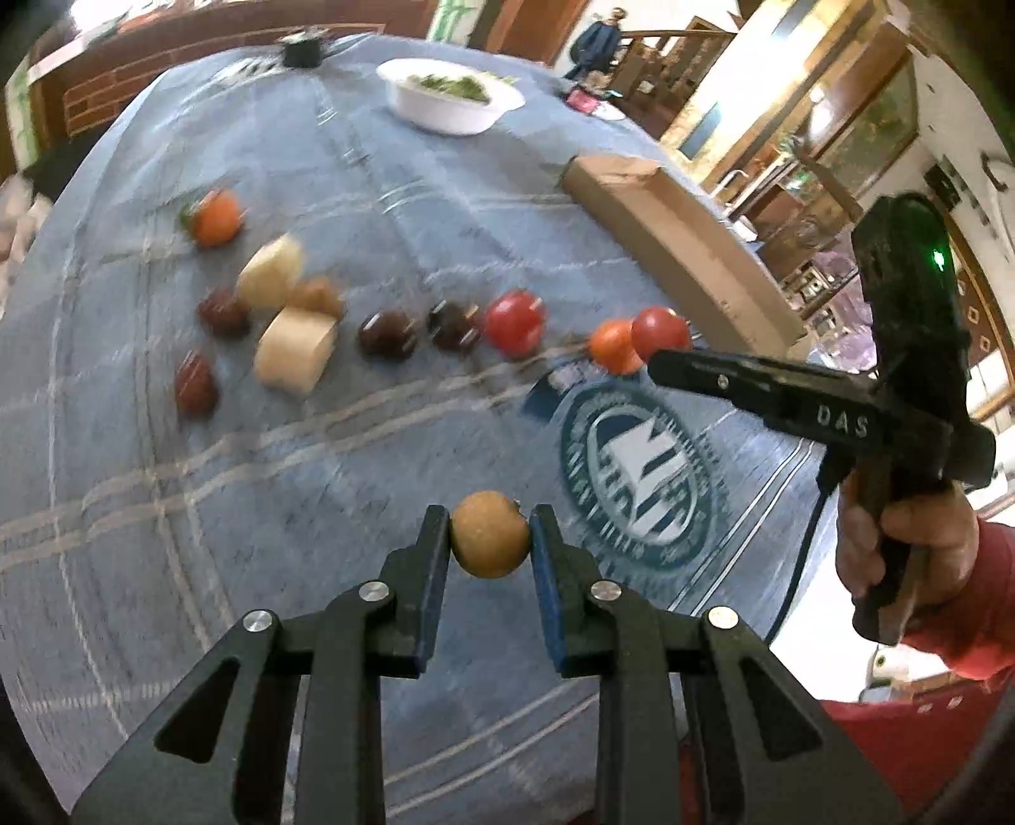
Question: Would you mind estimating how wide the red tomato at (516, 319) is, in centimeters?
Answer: 3.1 centimeters.

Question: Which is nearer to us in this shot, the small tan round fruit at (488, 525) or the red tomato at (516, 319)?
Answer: The small tan round fruit.

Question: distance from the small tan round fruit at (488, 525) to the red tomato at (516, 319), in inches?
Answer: 4.6 inches.

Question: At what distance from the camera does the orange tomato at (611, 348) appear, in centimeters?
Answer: 21.3 centimeters.

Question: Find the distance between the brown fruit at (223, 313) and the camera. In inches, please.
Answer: 5.9 inches.

